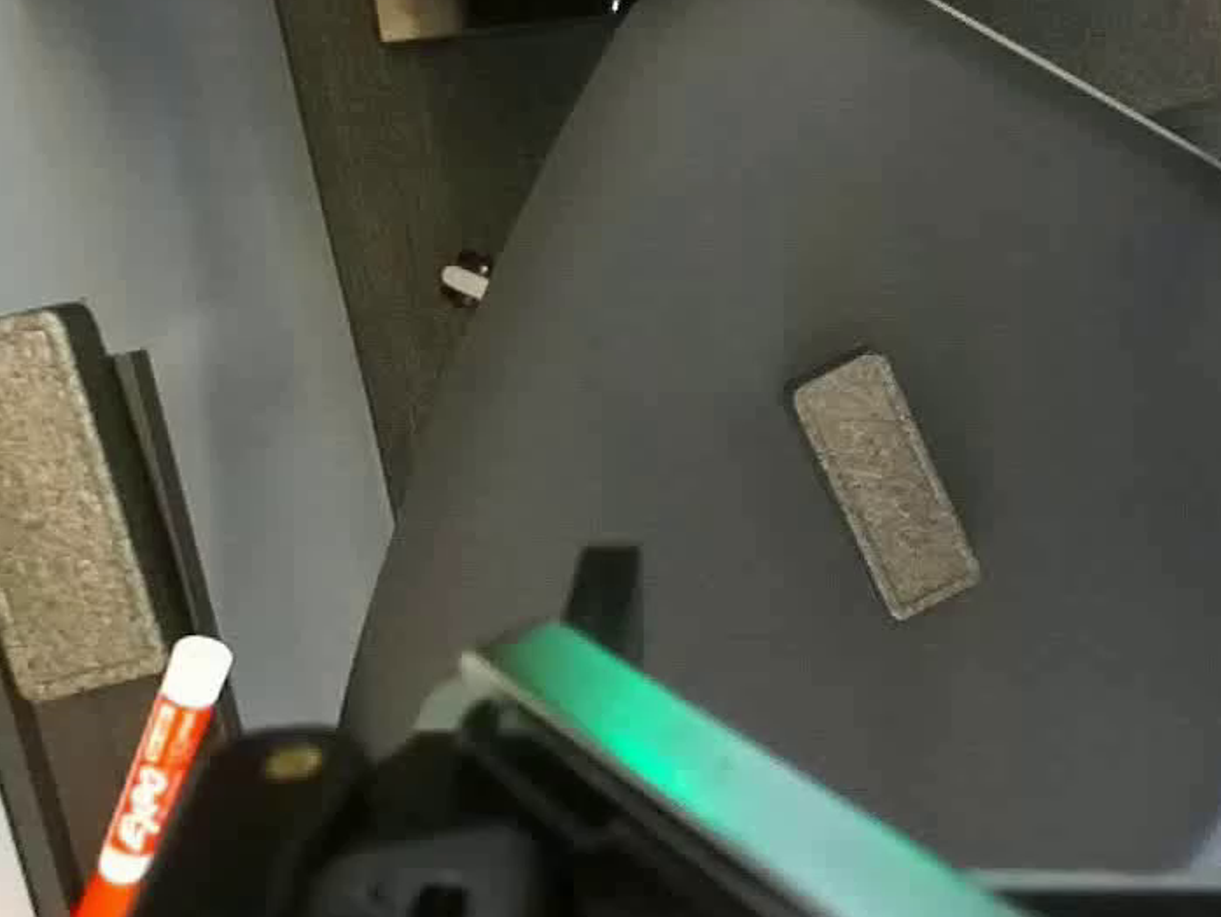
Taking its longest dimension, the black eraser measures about 13.4 centimetres.
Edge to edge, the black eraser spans 5.3 centimetres.
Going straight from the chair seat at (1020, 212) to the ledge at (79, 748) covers 45.4 centimetres.
